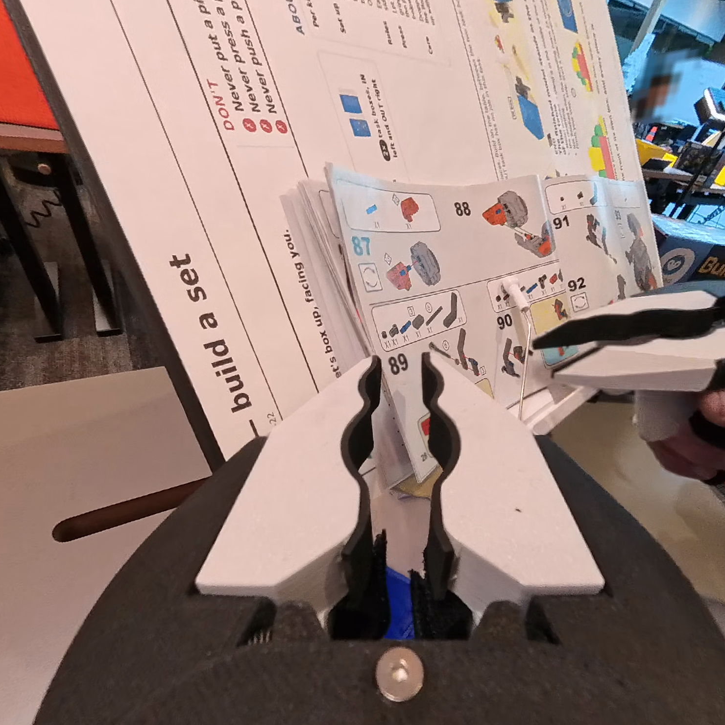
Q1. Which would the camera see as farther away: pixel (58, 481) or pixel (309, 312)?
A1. pixel (58, 481)

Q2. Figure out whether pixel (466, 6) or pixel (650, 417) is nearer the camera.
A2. pixel (650, 417)

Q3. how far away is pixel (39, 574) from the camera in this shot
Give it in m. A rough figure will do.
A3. 0.28

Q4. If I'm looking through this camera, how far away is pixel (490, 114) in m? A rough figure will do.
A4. 0.24

